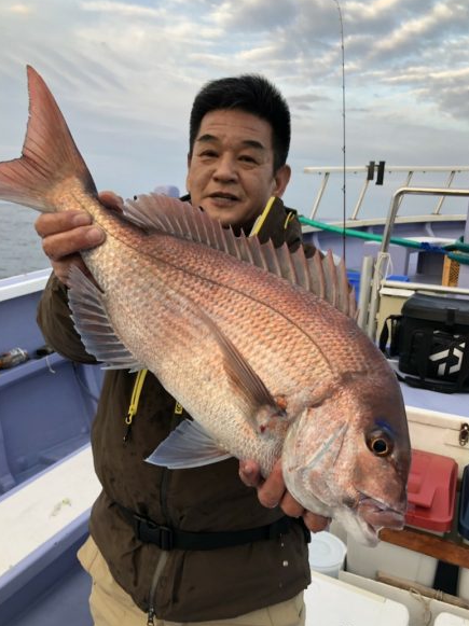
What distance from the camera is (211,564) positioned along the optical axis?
150cm

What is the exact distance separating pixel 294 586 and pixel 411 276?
9171 millimetres

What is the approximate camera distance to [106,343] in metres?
1.50

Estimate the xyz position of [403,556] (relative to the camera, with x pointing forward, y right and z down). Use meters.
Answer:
(2.58, 0.89, 1.28)

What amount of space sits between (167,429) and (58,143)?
0.97 metres

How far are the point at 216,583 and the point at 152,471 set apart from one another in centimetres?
38

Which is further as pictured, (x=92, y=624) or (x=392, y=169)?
(x=392, y=169)

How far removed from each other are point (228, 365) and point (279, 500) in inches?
14.2

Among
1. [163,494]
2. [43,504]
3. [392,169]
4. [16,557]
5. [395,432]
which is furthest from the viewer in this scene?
[392,169]

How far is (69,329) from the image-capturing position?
5.51 ft

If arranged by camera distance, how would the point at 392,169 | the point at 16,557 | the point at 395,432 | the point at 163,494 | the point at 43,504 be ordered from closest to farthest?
1. the point at 395,432
2. the point at 163,494
3. the point at 16,557
4. the point at 43,504
5. the point at 392,169

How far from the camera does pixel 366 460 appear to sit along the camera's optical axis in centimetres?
112

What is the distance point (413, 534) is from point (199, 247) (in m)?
1.94

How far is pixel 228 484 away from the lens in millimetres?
1526

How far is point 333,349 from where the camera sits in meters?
1.27

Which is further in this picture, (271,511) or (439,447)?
(439,447)

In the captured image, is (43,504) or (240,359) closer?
(240,359)

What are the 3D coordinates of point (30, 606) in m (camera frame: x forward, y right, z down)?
(2.39, -0.99, 1.42)

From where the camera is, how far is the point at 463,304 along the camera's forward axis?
3417 millimetres

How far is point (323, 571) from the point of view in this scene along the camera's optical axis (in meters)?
2.57

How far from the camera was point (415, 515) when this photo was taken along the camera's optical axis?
2427 millimetres

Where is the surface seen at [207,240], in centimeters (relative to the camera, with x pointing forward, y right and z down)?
(152, -8, -22)

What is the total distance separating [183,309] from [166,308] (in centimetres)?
6
